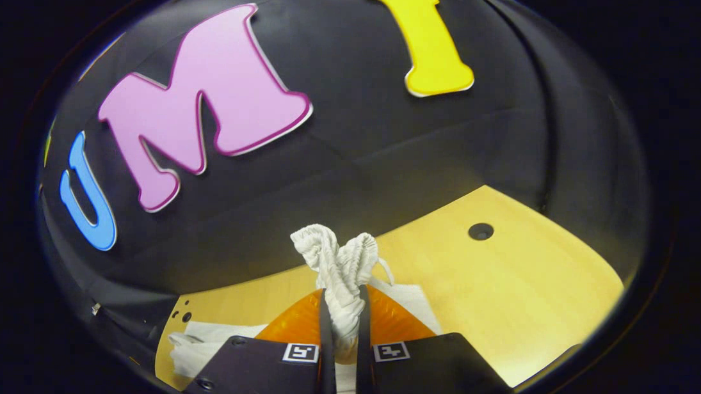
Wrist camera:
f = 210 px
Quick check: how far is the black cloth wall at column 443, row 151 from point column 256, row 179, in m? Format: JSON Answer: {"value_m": 0.391}
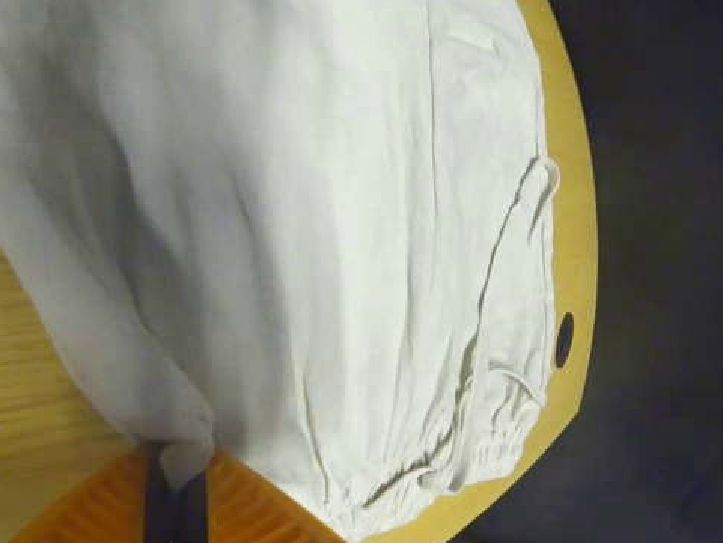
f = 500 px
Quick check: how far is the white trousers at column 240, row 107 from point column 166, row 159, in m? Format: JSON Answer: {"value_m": 0.035}
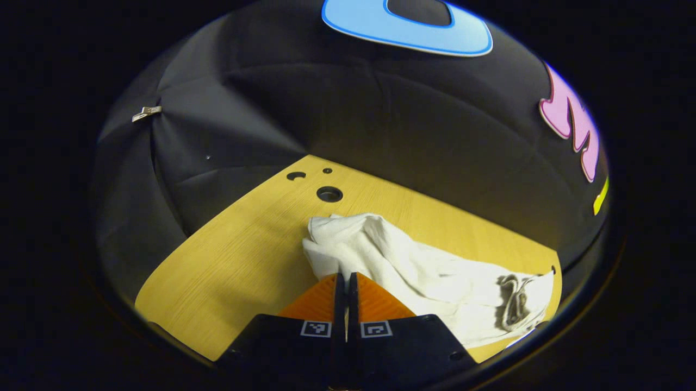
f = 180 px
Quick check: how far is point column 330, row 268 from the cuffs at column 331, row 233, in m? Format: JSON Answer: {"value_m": 0.049}
